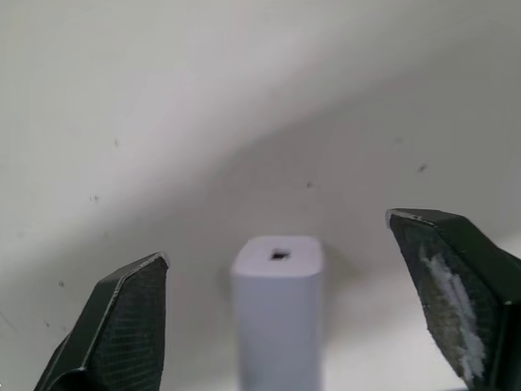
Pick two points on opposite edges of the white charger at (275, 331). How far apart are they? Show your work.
Real size ≈ 2.2 cm
Edges: (236, 331), (322, 331)
Size in pixels = 322 − 236 = 86 px
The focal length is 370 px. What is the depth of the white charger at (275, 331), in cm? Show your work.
Distance = focal length × real size / size in pixels = 370 × 2.2 / 86 = 9.5 cm
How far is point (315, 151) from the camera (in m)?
0.111
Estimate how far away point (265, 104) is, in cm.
11.0
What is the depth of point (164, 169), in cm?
11.9
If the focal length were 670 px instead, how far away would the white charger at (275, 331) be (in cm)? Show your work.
Distance = focal length × real size / size in pixels = 670 × 2.2 / 86 = 17.1 cm
